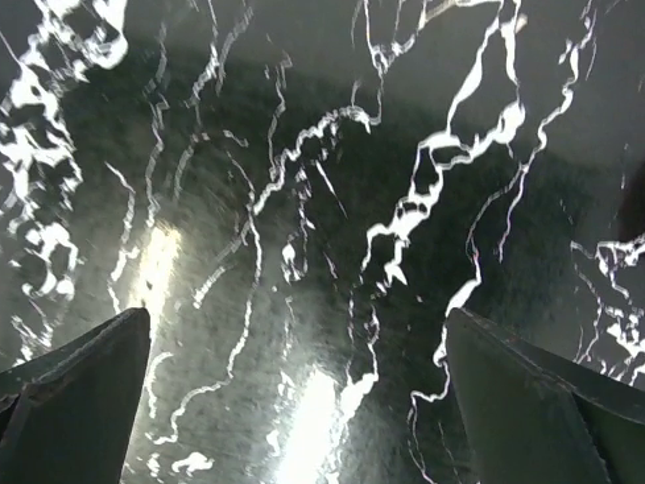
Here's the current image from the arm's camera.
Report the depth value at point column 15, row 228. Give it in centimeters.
Approx. 28.9 centimeters.

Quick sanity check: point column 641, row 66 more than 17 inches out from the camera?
No.

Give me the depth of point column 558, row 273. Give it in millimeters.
Approx. 268 millimeters.

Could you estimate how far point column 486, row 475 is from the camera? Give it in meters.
Approx. 0.119 meters.

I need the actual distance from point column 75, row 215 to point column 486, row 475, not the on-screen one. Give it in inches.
Approx. 10.0 inches.

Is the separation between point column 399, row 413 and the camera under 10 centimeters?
No.

